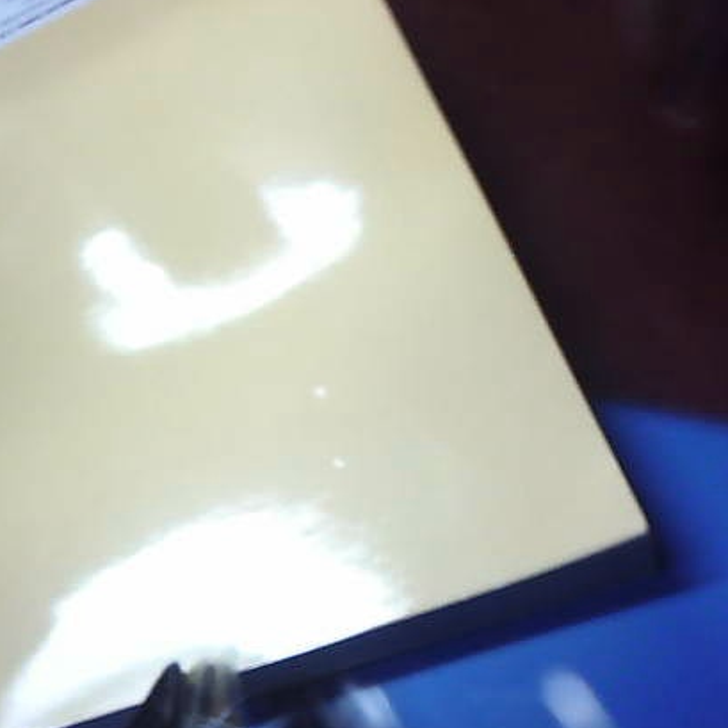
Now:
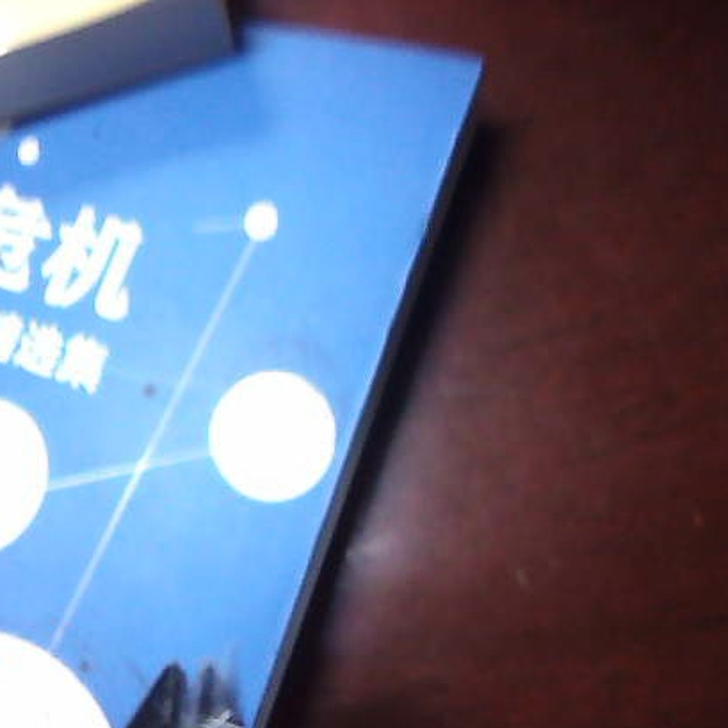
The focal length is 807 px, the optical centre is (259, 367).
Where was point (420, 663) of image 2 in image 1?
out of view
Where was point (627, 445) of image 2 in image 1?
out of view
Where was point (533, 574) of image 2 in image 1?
out of view
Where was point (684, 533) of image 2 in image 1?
out of view
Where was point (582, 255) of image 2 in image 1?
out of view
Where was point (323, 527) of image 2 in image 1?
out of view
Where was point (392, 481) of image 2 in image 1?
out of view
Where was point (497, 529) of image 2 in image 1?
out of view
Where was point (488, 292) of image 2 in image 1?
out of view
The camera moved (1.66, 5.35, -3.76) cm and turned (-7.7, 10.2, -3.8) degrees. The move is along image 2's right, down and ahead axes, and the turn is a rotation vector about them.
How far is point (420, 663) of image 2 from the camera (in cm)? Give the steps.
In image 1: out of view, so can't triangulate
Estimated depth ≈ 13.5 cm
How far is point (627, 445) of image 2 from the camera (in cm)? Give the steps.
In image 1: out of view, so can't triangulate
Estimated depth ≈ 13.7 cm
